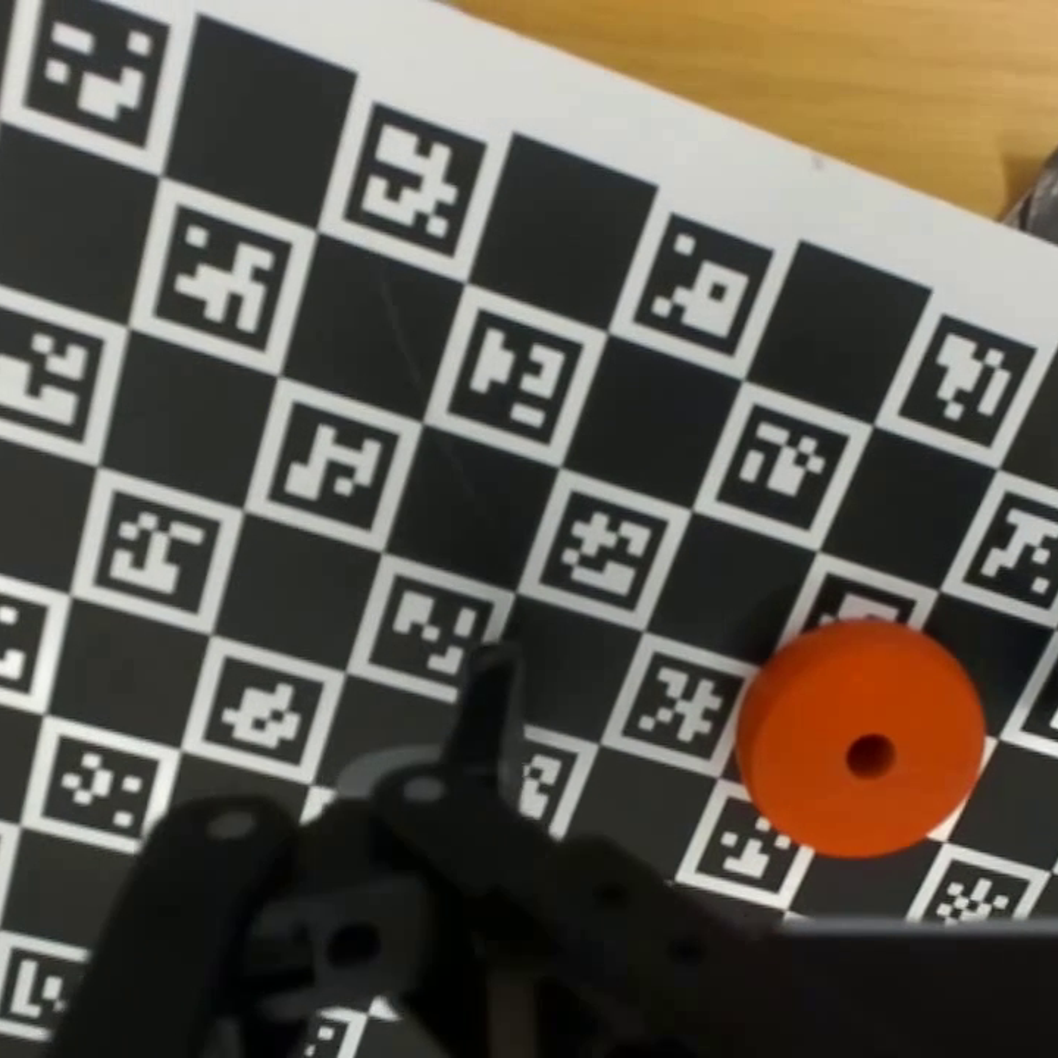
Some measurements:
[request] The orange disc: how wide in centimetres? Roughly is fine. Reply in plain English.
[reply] Maybe 4 centimetres.
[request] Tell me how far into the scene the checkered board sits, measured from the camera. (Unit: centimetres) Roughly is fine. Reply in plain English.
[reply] I'd say 15 centimetres.
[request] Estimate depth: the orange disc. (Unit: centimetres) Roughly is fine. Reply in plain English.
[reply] It's about 16 centimetres away.
